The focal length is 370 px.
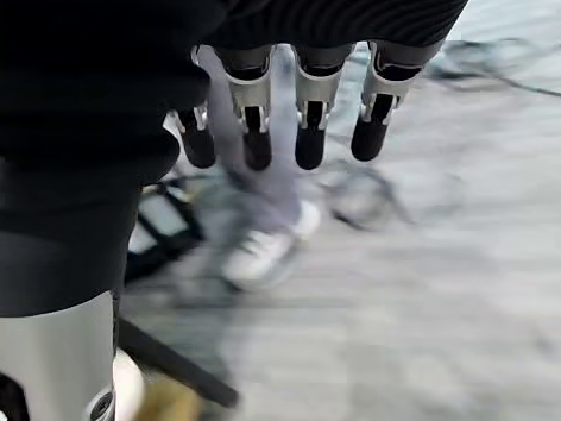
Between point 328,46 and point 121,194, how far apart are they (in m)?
0.06

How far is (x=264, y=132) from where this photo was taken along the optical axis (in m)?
0.18

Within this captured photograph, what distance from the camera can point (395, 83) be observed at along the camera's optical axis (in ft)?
0.42

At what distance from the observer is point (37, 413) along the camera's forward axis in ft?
0.24

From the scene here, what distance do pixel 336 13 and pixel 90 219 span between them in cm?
6.1

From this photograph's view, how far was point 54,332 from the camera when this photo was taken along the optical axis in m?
0.07

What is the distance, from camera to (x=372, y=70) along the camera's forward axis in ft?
0.42

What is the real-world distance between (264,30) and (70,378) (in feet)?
0.26

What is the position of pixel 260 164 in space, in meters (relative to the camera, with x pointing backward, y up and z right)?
(-0.201, 0.024, -0.010)

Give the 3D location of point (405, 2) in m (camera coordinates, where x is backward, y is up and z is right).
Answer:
(-0.075, 0.040, 0.025)

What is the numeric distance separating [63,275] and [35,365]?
0.02 m

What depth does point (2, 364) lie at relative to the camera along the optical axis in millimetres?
65

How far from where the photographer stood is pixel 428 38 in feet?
0.29

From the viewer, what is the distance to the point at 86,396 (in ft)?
0.25

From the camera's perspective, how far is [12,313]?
61mm

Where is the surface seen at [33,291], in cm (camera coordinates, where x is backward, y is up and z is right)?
(-6.0, -1.3, -3.9)

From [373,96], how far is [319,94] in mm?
22
